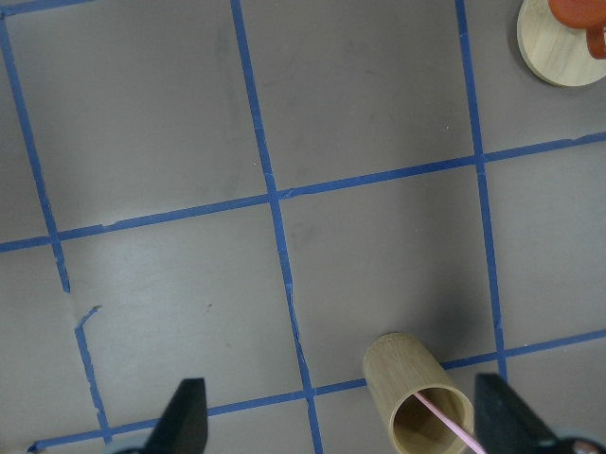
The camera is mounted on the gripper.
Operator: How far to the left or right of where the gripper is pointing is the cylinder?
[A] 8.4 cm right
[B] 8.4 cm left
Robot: [A] 8.4 cm right
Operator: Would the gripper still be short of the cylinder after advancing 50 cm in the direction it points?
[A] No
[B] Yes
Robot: [A] No
